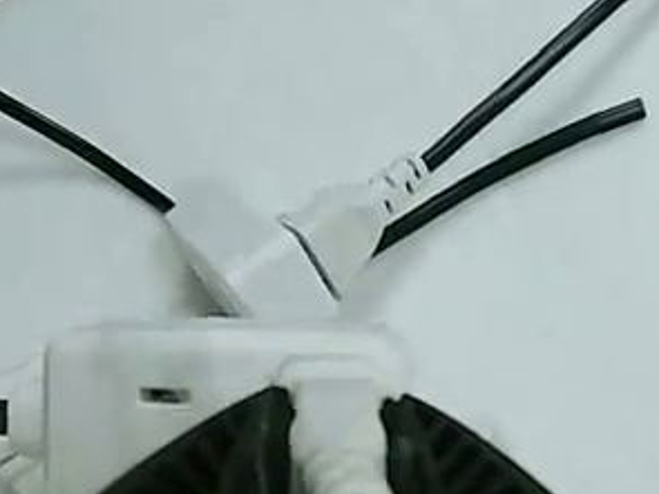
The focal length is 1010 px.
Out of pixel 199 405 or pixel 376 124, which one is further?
pixel 376 124

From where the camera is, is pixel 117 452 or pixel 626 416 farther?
pixel 626 416

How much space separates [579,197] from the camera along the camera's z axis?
251mm

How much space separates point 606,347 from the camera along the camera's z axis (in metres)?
0.233

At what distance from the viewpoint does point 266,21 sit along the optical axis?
31.1 cm

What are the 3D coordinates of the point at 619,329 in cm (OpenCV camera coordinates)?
(6.7, 1.9, 23.3)

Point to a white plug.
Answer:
[331,466]

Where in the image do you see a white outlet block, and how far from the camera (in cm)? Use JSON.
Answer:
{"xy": [155, 385], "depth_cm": 15.5}

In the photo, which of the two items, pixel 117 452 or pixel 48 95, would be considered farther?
pixel 48 95

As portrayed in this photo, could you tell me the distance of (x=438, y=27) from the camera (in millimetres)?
289

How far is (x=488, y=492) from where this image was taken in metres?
0.111

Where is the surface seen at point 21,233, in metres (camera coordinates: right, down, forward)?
(-0.092, -0.004, 0.306)

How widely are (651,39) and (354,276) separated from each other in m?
0.098

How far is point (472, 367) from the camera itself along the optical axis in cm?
24.1

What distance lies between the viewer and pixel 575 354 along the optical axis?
234 millimetres

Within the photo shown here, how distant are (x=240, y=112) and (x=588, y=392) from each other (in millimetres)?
132

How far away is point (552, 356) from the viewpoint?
0.236 metres

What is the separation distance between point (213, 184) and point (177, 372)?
0.371 feet

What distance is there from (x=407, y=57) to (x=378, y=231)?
0.067 metres
